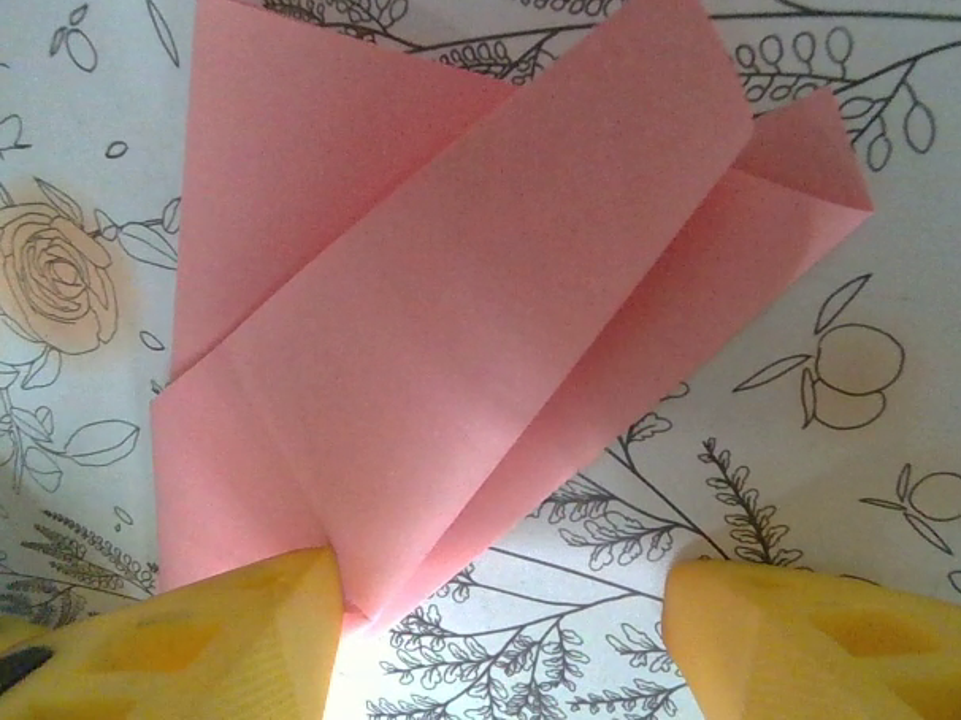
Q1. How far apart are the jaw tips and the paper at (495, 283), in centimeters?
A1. About 4.6 cm.

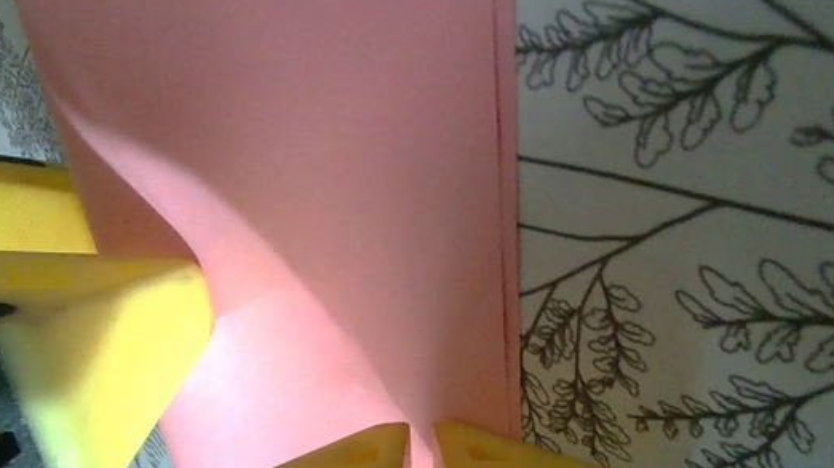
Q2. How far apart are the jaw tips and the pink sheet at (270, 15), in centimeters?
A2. About 6.6 cm.

